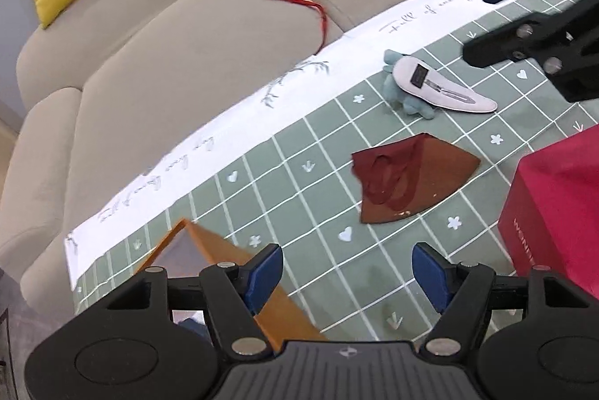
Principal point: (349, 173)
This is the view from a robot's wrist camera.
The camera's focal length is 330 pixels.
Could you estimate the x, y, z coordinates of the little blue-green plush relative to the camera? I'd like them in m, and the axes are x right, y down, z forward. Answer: (0.077, -0.073, 0.361)
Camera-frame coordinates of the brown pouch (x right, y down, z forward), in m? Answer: (0.066, 0.009, 0.332)
